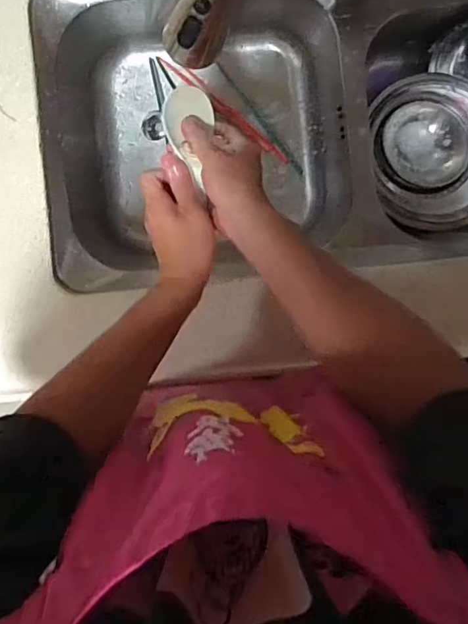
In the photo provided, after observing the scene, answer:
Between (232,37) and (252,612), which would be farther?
(232,37)

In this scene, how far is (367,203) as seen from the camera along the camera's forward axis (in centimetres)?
65.8

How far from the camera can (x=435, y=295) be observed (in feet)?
2.104

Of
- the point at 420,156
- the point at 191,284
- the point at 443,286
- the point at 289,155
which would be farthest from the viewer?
the point at 289,155

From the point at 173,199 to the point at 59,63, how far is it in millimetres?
297

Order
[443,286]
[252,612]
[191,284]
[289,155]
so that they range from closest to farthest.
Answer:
[252,612] < [191,284] < [443,286] < [289,155]

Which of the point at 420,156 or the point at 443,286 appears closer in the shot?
the point at 443,286

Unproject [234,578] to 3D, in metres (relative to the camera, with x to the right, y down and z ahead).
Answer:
(0.000, 0.128, 0.299)

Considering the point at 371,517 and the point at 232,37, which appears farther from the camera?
the point at 232,37

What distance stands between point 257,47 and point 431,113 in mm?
295

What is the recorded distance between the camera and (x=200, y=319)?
0.655 m

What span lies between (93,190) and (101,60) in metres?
0.204

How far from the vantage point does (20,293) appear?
2.041 feet

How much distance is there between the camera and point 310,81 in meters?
0.748

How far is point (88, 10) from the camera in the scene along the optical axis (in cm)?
57.9

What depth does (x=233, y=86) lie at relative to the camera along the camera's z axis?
77.9 centimetres

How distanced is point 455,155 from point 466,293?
0.206m

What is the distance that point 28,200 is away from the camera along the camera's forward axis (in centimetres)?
59.7

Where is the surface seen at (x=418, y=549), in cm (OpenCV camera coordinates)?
(8.8, 10.7, 28.0)

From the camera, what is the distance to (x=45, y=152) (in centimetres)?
58.8

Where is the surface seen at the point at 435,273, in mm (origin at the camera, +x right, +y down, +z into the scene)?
(251, -58, 637)

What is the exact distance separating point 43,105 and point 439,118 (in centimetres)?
56.2

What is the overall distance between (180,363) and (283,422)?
0.228 metres
